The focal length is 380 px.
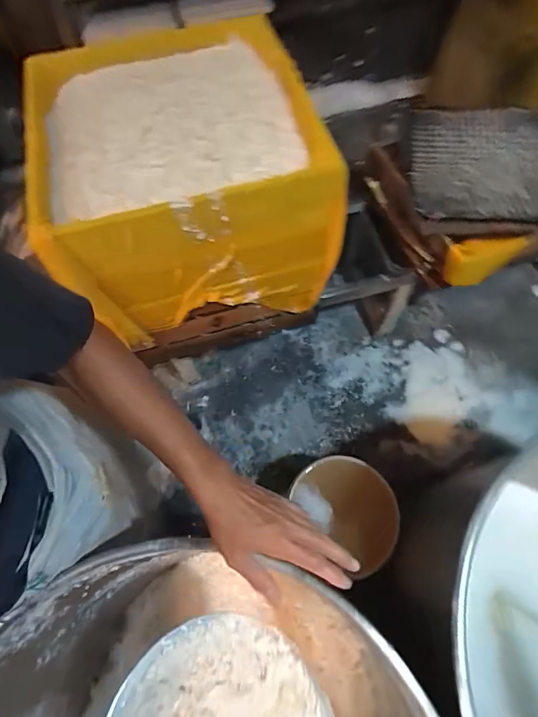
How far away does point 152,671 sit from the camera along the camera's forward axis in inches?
21.76

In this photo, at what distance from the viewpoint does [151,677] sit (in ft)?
1.799

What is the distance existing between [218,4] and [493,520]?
2.917m

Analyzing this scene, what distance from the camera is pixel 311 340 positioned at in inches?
64.07

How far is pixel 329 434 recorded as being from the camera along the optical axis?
1.455 metres

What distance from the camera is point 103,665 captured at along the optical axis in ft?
3.318

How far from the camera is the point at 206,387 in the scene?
1.565 m

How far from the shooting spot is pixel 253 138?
748 mm

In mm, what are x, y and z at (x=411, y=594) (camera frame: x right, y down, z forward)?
(385, 635, 1016)

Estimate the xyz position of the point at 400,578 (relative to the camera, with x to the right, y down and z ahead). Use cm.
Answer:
(36.5, 61.1, 104.9)

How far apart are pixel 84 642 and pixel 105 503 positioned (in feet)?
2.204

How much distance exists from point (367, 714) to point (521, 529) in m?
0.679

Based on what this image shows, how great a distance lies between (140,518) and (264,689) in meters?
0.469

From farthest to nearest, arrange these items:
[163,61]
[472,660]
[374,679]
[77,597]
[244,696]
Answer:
[472,660] > [374,679] > [163,61] > [77,597] > [244,696]

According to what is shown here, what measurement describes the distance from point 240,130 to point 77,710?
1.419m

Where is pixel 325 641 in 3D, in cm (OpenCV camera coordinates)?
(15.9, 78.9, 105.2)

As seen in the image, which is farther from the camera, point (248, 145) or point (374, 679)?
point (374, 679)

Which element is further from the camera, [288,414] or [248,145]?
[288,414]

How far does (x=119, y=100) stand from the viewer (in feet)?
2.704

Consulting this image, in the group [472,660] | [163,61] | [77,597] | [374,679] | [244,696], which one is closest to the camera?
[244,696]

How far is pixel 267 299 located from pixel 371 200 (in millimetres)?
692

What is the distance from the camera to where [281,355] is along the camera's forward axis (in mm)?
1600

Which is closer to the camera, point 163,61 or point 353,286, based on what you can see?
point 163,61
